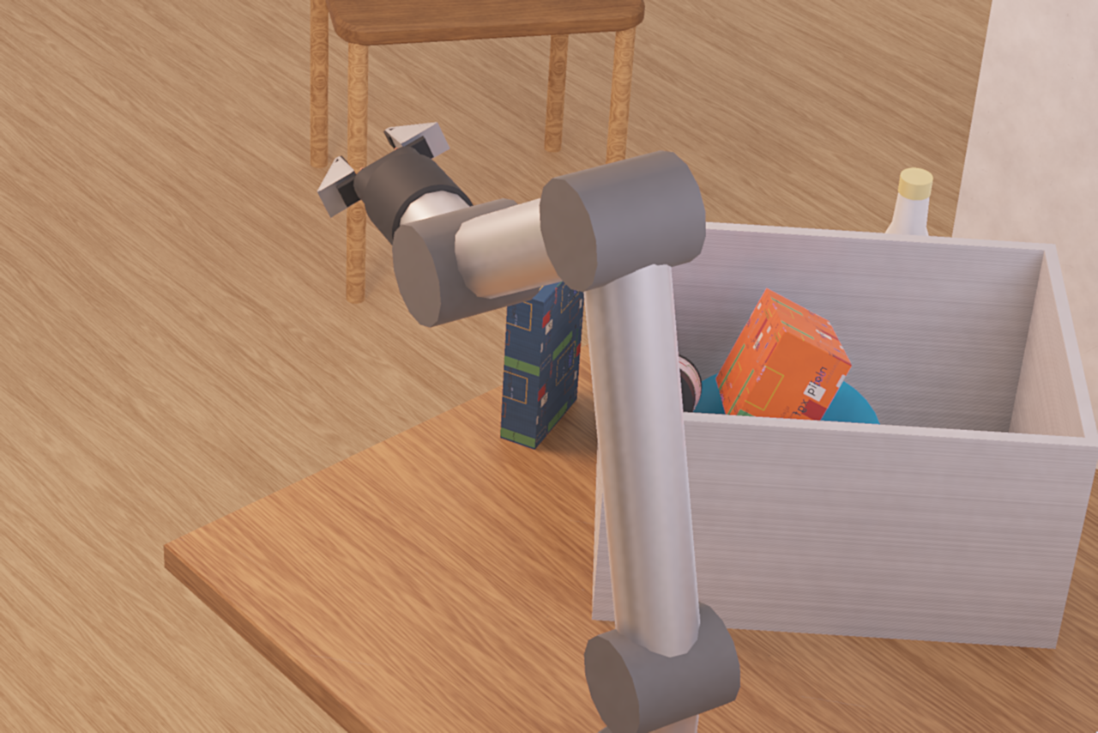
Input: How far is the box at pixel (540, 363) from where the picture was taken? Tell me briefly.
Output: The z-distance from the camera to the box at pixel (540, 363) is 238 cm.
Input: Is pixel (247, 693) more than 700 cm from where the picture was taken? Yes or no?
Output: No
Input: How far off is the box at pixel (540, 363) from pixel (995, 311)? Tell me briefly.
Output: Taking depth into account, pixel (995, 311) and the box at pixel (540, 363) are 42 cm apart.
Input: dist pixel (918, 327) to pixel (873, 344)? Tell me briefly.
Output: The actual distance between pixel (918, 327) and pixel (873, 344) is close to 4 cm.
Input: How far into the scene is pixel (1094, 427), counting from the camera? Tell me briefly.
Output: The range from the camera to pixel (1094, 427) is 214 cm.
